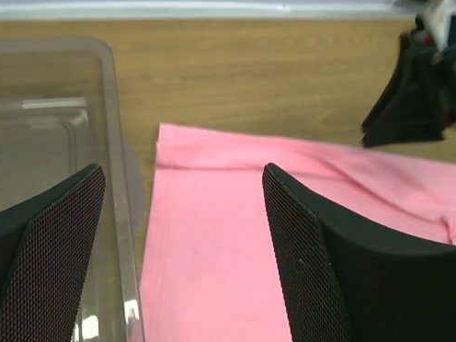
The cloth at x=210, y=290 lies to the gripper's right.
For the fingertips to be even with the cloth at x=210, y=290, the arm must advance 25 millimeters.
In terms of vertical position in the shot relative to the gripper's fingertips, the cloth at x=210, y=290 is further down.
